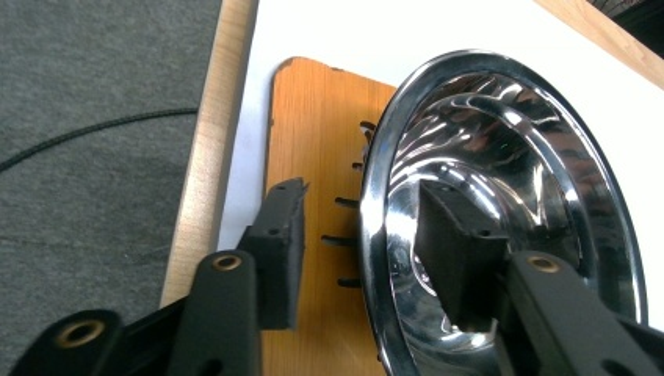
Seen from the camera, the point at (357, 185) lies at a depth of 14cm.
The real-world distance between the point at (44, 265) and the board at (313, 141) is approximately 75cm.
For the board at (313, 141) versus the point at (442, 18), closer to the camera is the board at (313, 141).
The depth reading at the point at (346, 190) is 14cm.
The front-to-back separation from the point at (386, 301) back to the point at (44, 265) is 55cm.
